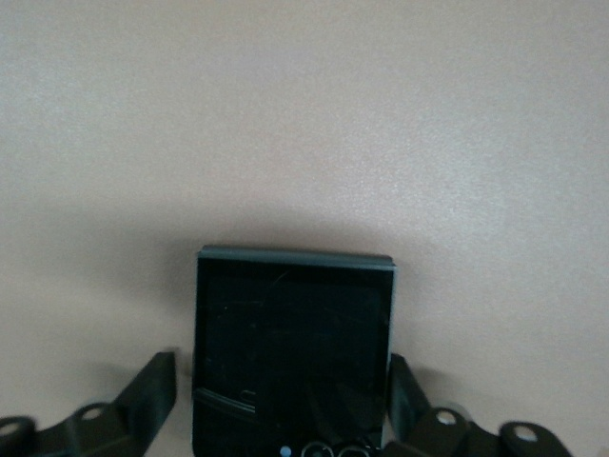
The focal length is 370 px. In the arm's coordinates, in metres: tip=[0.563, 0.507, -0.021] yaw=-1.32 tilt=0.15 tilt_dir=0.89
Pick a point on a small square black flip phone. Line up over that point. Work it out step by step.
Small square black flip phone: at (294, 349)
Spot straight below the gripper: (282, 364)
Error right in the picture ≈ 0.009 m
Error up in the picture ≈ 0.017 m
Picture right, in the arm's axes = (cos(yaw), sin(yaw)) = (cos(-1.32), sin(-1.32)) = (0.248, -0.969)
Picture up, in the arm's axes = (-sin(yaw), cos(yaw)) = (0.969, 0.248)
Move = error right × picture right + error up × picture up = 0.009 × (0.248, -0.969) + 0.017 × (0.969, 0.248) = (0.019, -0.005) m
Target = tip + move = (0.563, 0.507) + (0.019, -0.005) = (0.582, 0.502) m
Length of the move = √(0.019² + (-0.005)²) = 0.01965 m
Lined up already (within 0.02 m)? 0.01965 < 0.02, so yes
